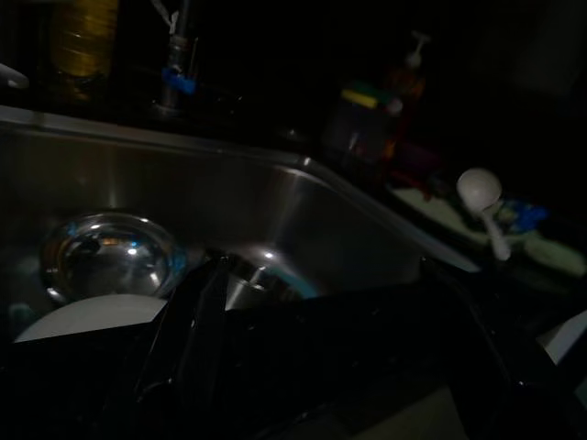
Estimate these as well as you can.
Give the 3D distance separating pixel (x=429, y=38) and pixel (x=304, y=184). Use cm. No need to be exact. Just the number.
42
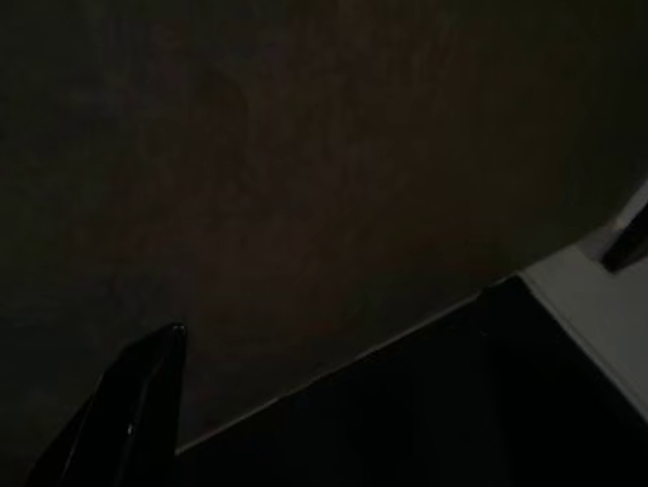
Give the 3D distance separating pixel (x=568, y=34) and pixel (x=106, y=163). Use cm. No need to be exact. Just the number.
38
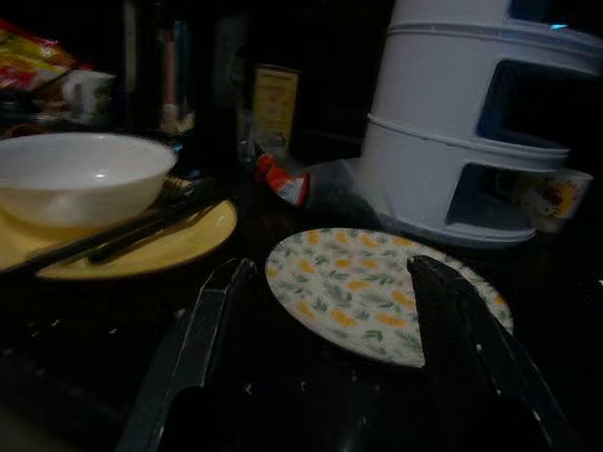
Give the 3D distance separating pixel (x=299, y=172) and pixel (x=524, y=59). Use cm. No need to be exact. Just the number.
25
